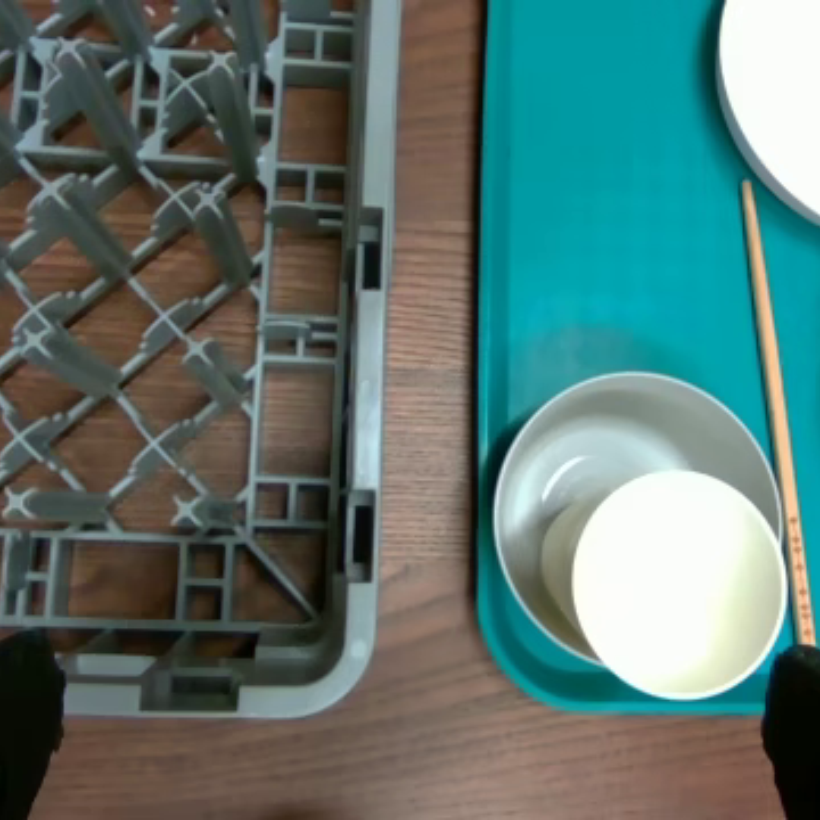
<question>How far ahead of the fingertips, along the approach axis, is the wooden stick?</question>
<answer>19.8 cm</answer>
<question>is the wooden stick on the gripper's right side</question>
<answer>Yes</answer>
